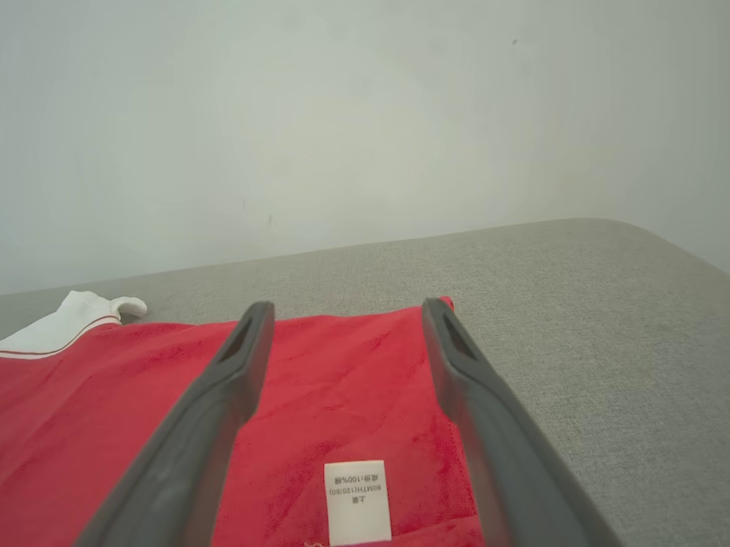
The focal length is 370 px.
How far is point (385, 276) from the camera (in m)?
0.359
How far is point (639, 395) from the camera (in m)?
0.209
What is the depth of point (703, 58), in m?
0.497
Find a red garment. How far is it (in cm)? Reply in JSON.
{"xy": [104, 425], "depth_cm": 23.2}
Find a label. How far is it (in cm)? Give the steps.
Pixel: (356, 501)
Opposite edges: (327, 505), (388, 500)
Size in the image = √((388 − 327)² + (505 − 500)²) = 61 px
Real size ≈ 2.6 cm
Depth = focal length × real size ÷ size in the image = 370 × 2.6 ÷ 61 = 15.8 cm
